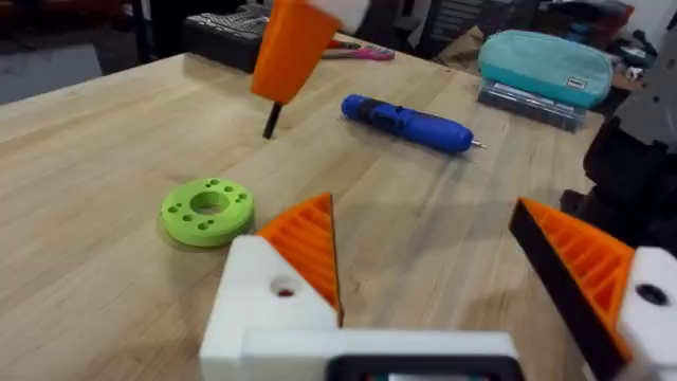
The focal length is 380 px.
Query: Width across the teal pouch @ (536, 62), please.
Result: 0.116 meters
